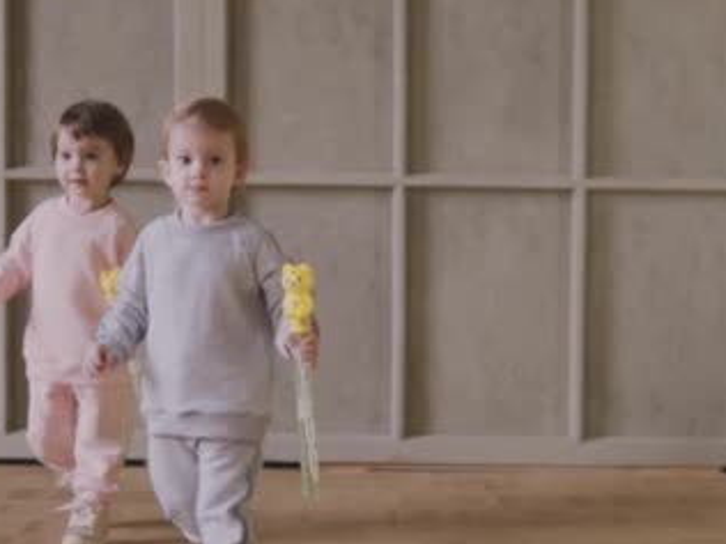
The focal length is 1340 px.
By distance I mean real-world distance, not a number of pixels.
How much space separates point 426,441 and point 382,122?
2.90ft

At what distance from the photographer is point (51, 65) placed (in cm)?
365

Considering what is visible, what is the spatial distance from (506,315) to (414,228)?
348mm

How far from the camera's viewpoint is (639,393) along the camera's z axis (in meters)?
3.71

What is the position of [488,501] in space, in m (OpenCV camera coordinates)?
(0.31, 0.57, 3.34)

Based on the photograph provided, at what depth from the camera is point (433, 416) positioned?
371 centimetres

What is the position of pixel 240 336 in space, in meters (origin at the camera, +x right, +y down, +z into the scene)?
(-0.22, 0.11, 2.39)

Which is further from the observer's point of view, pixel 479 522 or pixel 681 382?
pixel 681 382

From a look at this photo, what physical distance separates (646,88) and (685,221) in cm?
38

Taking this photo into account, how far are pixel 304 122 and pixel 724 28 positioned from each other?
3.84ft

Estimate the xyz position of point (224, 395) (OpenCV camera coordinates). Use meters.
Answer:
(-0.24, 0.22, 2.35)

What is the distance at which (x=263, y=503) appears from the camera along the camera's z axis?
3.31 m

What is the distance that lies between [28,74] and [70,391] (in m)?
1.08

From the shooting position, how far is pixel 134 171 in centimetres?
362

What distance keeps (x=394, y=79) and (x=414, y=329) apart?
0.69 meters

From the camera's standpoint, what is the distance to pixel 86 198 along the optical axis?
2989 millimetres

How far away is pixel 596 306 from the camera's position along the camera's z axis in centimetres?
369

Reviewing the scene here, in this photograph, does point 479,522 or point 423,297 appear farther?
point 423,297

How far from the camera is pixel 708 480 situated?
360cm

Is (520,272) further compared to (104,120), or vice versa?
(520,272)

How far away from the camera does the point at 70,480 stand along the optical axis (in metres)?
3.00
